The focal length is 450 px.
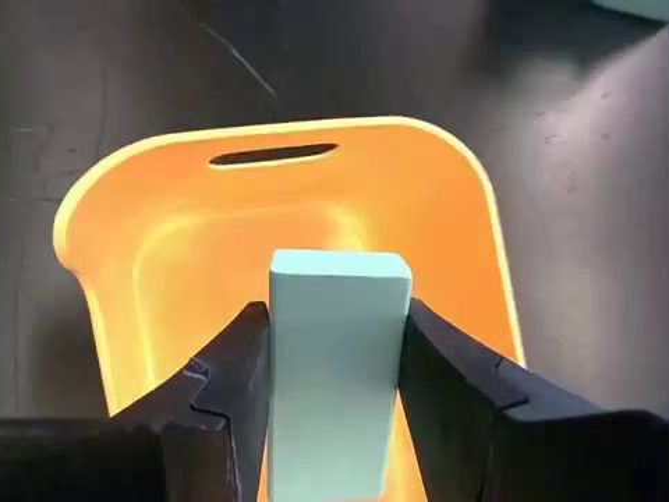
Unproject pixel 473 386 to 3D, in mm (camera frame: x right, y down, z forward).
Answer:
(21, 21, 72)

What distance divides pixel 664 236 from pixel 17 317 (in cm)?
38.1

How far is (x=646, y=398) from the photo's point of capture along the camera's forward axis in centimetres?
30.8

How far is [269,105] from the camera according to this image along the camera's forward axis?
0.218 m

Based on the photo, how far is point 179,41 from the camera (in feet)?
0.664

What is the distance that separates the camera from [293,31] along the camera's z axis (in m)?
0.225

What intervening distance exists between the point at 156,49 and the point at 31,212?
8.9cm

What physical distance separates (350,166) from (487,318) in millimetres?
73

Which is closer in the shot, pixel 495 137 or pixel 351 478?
pixel 351 478

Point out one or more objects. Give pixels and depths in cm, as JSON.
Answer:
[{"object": "pale blue block", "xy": [333, 354], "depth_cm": 9.0}]

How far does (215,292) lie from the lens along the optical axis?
0.643 ft

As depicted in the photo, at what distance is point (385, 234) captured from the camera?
0.669 ft

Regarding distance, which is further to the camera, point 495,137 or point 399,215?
point 495,137

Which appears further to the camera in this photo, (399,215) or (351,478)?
(399,215)

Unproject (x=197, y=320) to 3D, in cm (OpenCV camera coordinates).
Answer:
(-5.9, 3.0, 19.2)

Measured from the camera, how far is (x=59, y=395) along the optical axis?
0.573ft

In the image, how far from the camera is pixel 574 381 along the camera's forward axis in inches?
11.21

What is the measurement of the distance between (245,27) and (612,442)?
222 millimetres
